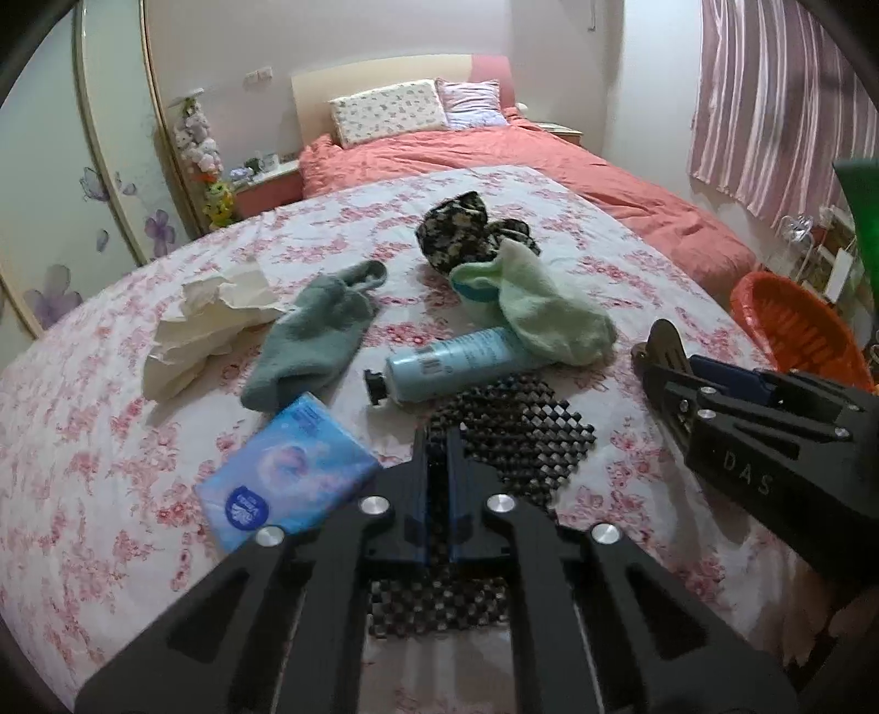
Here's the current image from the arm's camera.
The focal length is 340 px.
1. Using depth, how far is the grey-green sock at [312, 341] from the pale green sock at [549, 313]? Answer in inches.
roughly 4.7 inches
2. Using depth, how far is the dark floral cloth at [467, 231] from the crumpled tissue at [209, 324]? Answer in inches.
roughly 6.5 inches
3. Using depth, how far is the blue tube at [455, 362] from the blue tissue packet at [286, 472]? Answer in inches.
roughly 3.4 inches
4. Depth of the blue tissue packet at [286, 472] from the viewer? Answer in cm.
It's 11.6 centimeters away.
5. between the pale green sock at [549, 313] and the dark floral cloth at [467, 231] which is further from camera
Farther: the dark floral cloth
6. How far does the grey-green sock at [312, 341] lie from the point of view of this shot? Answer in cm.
The grey-green sock at [312, 341] sits about 16.7 centimeters away.
